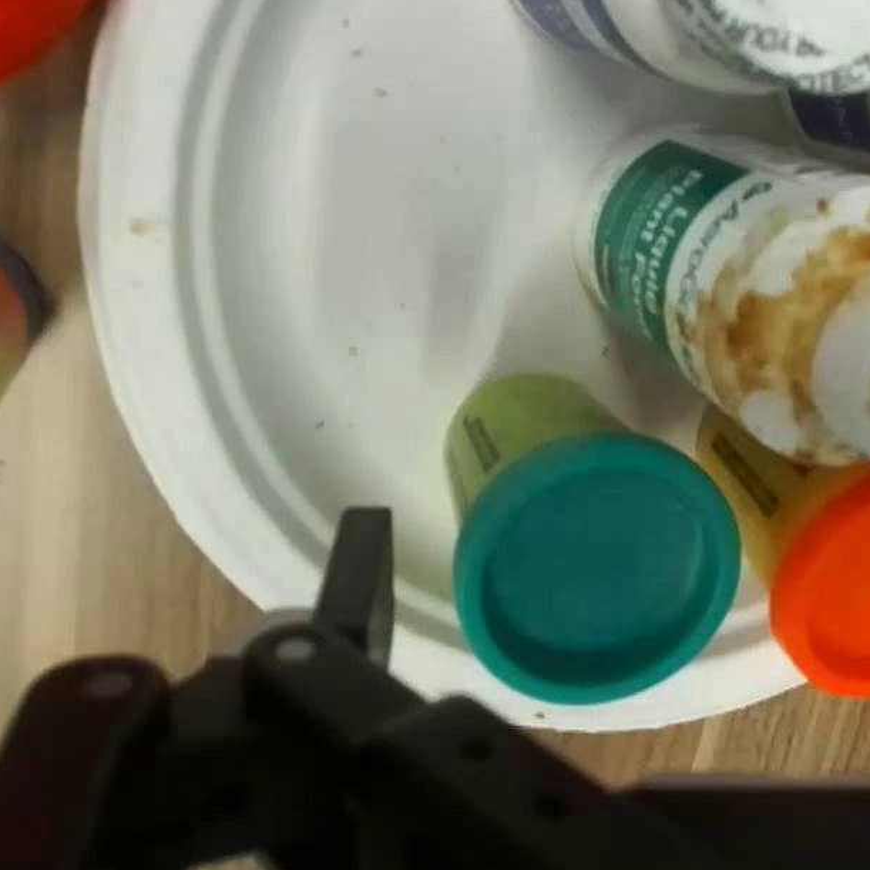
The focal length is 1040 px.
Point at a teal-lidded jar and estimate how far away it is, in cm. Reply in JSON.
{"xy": [595, 564], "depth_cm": 18.2}
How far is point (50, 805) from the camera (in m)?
0.090
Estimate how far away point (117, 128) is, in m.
0.169
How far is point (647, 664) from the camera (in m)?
0.189
